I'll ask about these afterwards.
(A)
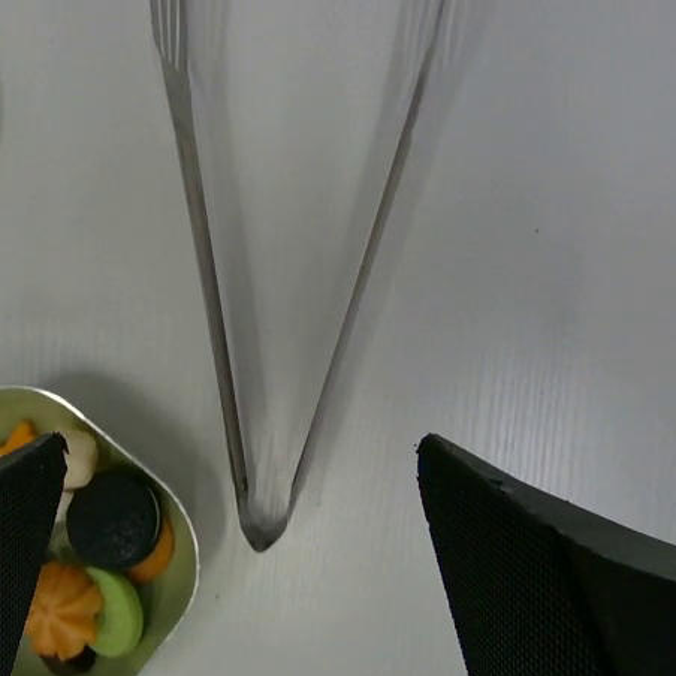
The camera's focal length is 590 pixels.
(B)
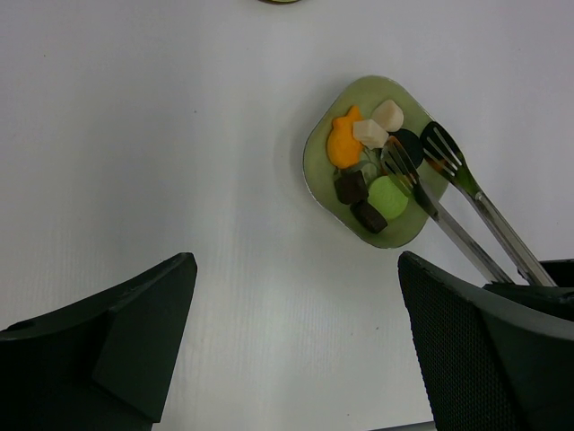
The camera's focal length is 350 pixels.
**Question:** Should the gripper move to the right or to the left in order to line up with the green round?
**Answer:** Right

